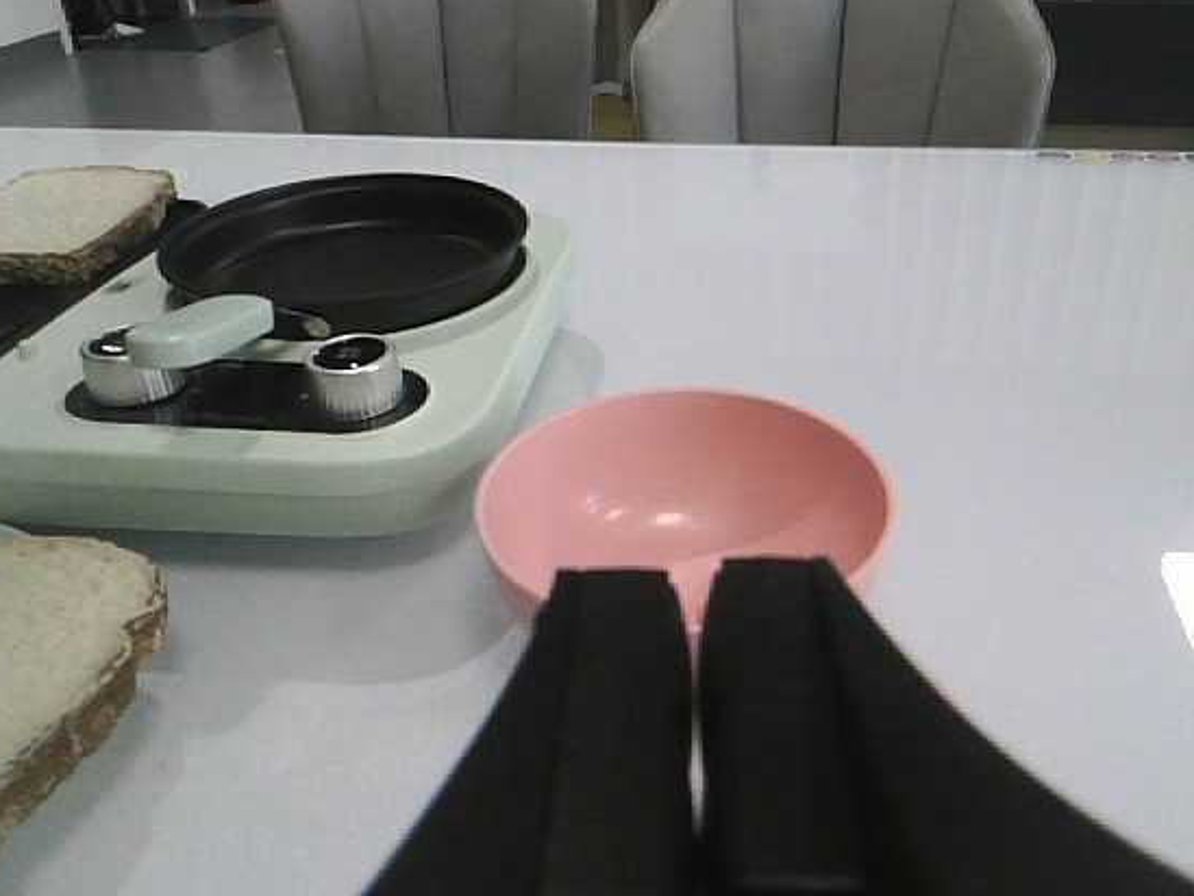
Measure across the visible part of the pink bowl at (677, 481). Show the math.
True span ≈ 13.0 cm
Opposite edges: (477, 512), (892, 512)
Span in the image = 892 − 477 = 415 px
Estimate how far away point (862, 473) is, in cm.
36.2
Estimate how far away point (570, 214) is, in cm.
74.4
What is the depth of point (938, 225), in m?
0.713
